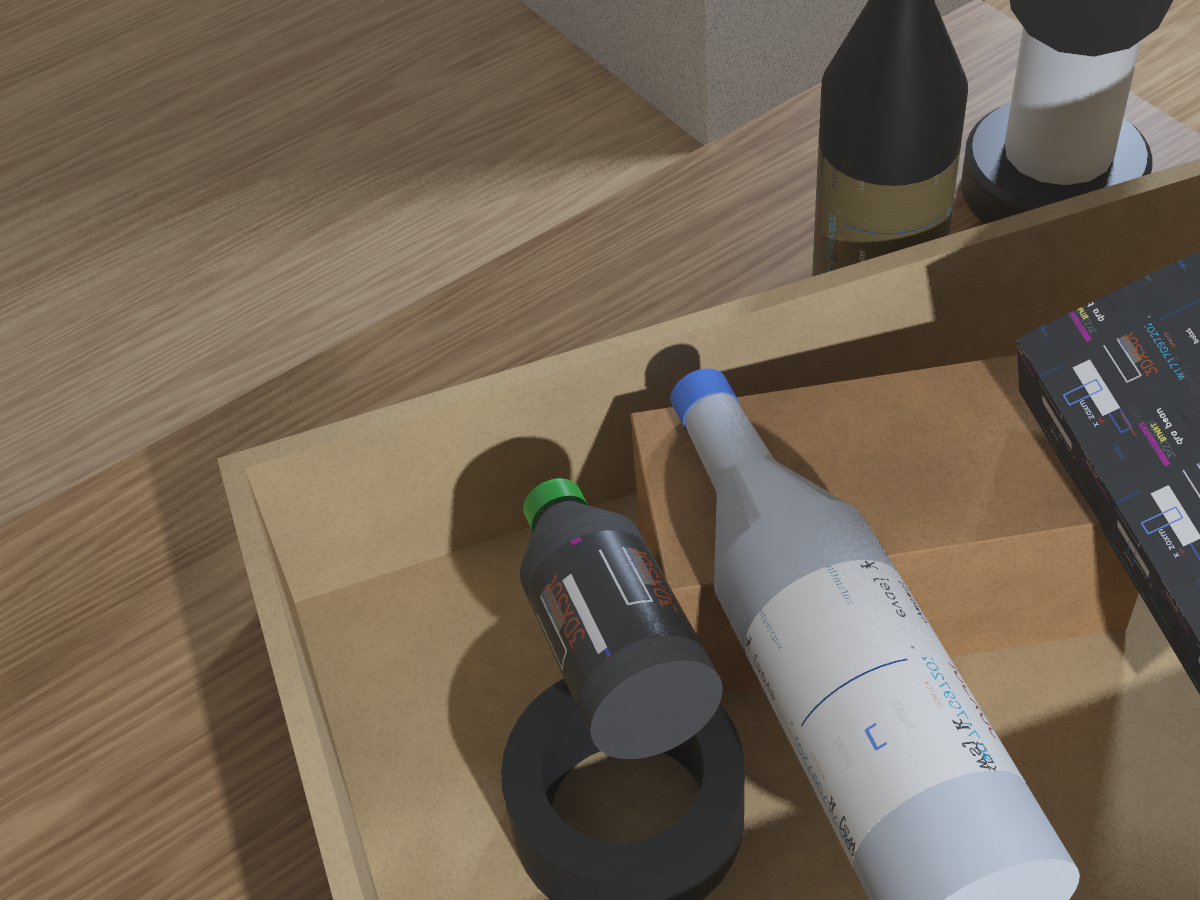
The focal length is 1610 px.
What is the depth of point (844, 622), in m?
0.664
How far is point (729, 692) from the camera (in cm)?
82.8
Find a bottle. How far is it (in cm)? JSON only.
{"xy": [864, 682], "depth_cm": 64.5}
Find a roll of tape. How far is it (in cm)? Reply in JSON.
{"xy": [620, 866], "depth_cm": 71.9}
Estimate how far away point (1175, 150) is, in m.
1.074
